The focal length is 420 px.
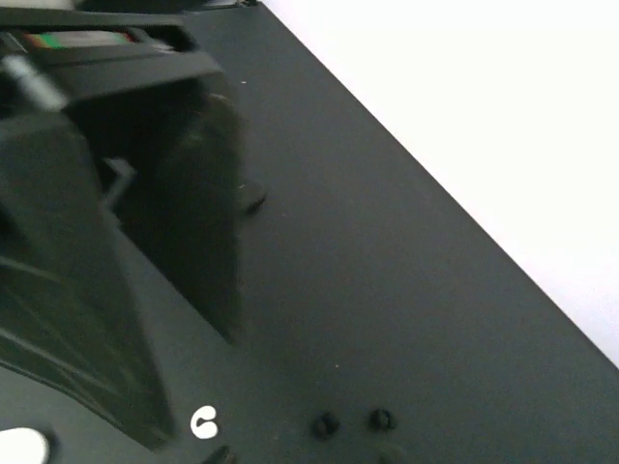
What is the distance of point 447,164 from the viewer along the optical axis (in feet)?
2.420

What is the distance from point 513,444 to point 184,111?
54.8cm

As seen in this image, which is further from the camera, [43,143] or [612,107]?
[612,107]

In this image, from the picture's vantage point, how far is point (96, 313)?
8.1 cm

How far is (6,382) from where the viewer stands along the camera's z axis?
339 millimetres

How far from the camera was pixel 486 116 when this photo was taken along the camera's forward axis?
659 mm

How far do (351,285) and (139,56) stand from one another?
45.5 cm

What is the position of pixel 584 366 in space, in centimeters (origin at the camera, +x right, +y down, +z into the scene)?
(40.6, 19.9, 62.4)

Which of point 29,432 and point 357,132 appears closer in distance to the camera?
point 29,432

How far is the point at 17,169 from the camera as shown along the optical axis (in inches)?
2.61

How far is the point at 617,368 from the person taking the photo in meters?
0.652

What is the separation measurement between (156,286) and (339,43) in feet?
1.923

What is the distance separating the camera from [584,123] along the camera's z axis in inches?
22.52

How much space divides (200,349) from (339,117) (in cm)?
47.4

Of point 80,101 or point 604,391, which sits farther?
point 604,391

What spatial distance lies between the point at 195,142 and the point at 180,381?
1.058ft

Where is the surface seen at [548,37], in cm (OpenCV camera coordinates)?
(31.7, -25.8, 56.1)

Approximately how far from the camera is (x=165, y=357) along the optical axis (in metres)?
0.401

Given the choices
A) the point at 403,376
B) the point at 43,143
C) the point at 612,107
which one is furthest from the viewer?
the point at 612,107

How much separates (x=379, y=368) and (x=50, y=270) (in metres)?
0.457

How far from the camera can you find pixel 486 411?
513mm

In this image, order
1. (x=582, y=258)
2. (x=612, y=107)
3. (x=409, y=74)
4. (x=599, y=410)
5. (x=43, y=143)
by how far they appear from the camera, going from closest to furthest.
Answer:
(x=43, y=143) → (x=612, y=107) → (x=599, y=410) → (x=582, y=258) → (x=409, y=74)

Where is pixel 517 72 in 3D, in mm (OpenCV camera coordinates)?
(297, -228, 603)
